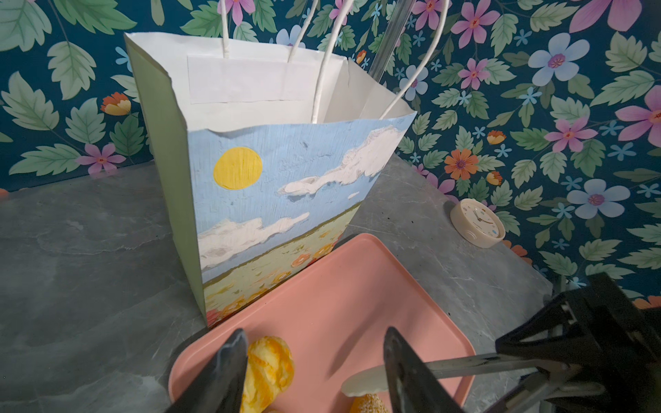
side offset from the fingertips to the paper bag seen at (286, 196) ... Left: 0.023 m
the paper bag seen at (286, 196) distance from viewpoint ... 0.185 m
hand-cam up/down offset from the gripper axis to the paper bag seen at (286, 196) ... Up: 0.013 m
